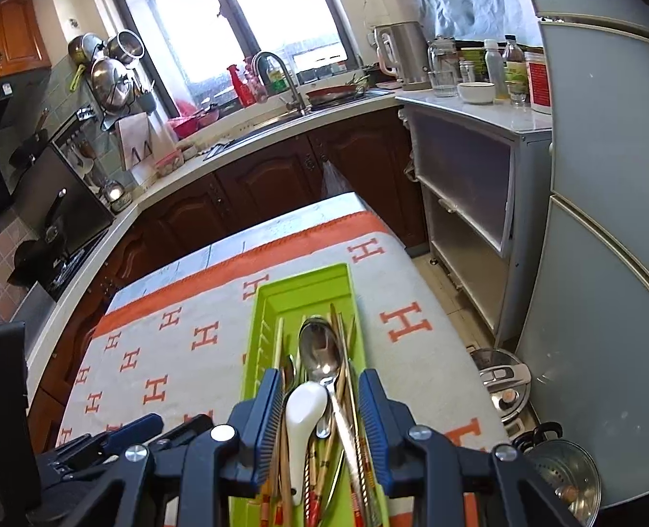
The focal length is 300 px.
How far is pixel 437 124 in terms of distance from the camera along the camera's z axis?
0.753 m

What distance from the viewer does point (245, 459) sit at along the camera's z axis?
67mm

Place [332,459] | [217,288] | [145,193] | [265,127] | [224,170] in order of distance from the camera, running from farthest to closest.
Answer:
[265,127], [145,193], [224,170], [217,288], [332,459]

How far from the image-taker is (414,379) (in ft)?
0.818

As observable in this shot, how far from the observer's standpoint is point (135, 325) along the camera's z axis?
47.7cm

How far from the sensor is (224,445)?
6.7 centimetres

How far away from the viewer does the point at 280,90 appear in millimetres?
1327

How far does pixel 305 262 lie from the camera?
0.447 meters

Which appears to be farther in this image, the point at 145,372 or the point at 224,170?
the point at 224,170

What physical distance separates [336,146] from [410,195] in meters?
0.368

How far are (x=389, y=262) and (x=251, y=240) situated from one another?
0.303 m

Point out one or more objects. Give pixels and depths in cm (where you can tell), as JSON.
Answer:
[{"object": "white ceramic spoon", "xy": [302, 412], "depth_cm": 22.9}, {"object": "steel pot", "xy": [564, 484]}, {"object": "lime green utensil tray", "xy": [305, 292], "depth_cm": 36.1}, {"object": "pot lid", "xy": [504, 378], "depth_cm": 64.2}]

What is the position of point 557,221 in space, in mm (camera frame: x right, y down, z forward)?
(434, -95, 419)

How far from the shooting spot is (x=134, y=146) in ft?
3.428

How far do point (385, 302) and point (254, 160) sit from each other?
84.9 centimetres

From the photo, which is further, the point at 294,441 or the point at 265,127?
the point at 265,127

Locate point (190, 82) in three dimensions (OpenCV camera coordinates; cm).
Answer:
(-74.4, -106.2, 132.4)

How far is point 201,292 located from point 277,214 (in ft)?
2.272
